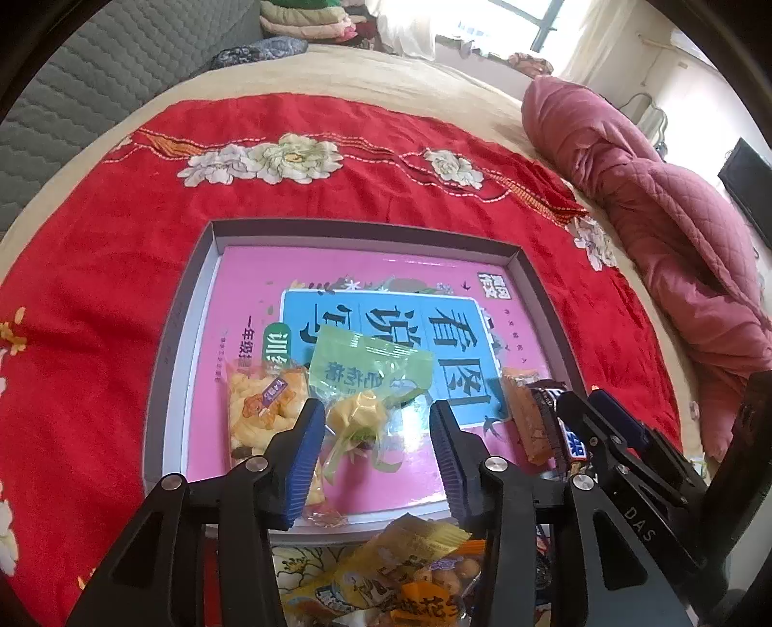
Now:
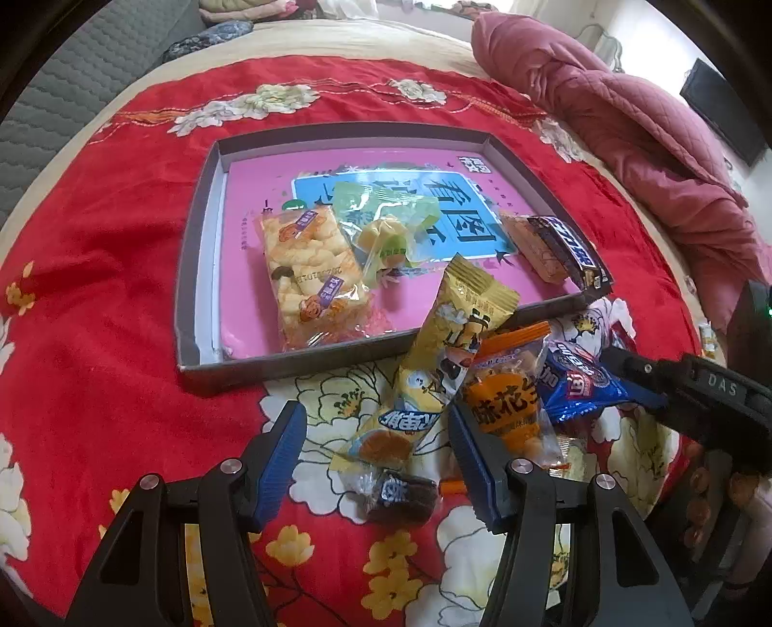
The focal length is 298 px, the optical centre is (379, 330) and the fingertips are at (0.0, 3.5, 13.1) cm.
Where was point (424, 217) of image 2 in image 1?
[413, 385]
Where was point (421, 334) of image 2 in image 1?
[363, 550]
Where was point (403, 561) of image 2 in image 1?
out of view
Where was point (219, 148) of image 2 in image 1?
[213, 229]
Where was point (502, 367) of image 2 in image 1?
[437, 575]
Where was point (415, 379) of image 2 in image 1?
[350, 577]
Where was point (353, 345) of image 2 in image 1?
[301, 533]
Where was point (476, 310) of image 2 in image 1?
[414, 556]
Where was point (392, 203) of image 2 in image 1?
[382, 356]
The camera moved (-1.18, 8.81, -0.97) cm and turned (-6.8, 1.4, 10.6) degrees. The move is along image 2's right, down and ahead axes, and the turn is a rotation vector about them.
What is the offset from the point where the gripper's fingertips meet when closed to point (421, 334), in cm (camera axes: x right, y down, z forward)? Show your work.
Same point in image 1: (363, 550)
Lens distortion: too large to triangulate
Depth by eye ≈ 13.1 cm
Right of the camera = (x - centre x) × depth / focal length = (421 - 379) × 13.1 / 298 = 1.8 cm
Down from the camera = (y - centre y) × depth / focal length = (334 - 330) × 13.1 / 298 = 0.2 cm
Offset = (right, down, depth) - fingertips = (1.8, 0.2, 13.1) - (0.0, 3.5, 13.1) = (1.8, -3.3, 0.0) cm
Is that point where the fingertips would close? no
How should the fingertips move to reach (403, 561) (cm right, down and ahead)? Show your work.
Same point in image 1: out of view, so can't triangulate
Depth by eye ≈ 11.2 cm
Right of the camera ≈ 1.2 cm
Down from the camera ≈ 11.2 cm
Offset = (right, down, depth) - fingertips = (1.2, 11.2, 11.2) - (0.0, 3.5, 13.1) = (1.2, 7.7, -1.9) cm
Is that point where the fingertips would close? no
